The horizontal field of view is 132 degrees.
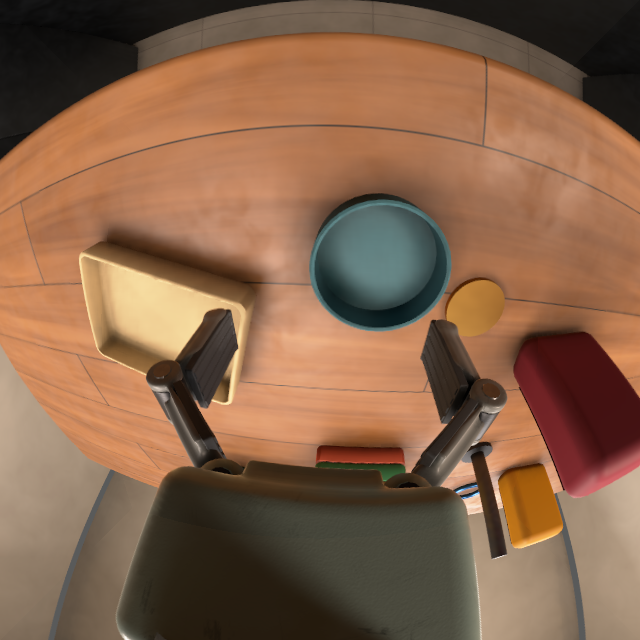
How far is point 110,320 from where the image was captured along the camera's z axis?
233mm

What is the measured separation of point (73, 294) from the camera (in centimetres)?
22.5

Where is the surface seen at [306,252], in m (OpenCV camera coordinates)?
(-0.009, -0.046, 0.187)

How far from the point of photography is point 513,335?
0.687 ft

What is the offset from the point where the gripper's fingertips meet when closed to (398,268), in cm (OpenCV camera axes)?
(4.9, -4.2, 4.8)

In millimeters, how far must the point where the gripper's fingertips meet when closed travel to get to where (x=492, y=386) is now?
79

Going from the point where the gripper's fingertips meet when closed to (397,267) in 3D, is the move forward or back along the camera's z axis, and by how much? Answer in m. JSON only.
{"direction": "forward", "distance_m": 0.048}

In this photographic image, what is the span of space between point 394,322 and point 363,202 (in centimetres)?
8.5

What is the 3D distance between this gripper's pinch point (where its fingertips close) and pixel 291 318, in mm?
87

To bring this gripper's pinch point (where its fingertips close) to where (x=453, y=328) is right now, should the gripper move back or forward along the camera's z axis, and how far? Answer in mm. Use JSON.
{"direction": "back", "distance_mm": 18}

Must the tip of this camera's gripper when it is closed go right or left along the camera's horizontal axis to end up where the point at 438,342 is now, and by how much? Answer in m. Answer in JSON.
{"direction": "right", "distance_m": 0.047}

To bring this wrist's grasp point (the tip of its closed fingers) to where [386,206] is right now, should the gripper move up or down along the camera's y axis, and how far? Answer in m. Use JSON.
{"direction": "up", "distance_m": 0.078}

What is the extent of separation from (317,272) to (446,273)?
0.083 metres

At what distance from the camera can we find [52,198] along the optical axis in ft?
0.532

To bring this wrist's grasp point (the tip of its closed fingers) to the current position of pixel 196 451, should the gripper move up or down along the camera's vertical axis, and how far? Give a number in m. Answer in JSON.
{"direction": "down", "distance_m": 0.034}

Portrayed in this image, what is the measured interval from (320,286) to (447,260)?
83 mm

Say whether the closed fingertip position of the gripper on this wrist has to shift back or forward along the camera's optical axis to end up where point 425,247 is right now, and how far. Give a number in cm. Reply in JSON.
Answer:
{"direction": "forward", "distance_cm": 3.7}

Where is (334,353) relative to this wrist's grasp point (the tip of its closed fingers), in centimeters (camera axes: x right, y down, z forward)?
(0.8, 2.2, 9.9)

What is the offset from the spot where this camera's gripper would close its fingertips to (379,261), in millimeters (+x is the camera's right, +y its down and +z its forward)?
(36, -46, 47)

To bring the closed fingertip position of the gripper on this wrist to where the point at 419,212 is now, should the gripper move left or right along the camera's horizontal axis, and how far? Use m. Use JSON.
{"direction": "right", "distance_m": 0.050}
